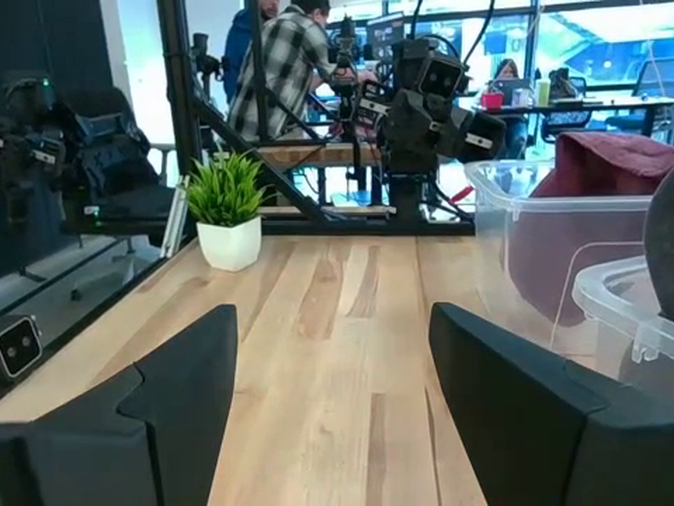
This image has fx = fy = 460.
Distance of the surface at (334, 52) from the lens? 1.90 meters
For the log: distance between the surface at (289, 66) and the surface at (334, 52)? 0.29 meters
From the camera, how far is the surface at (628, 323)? 0.19 meters
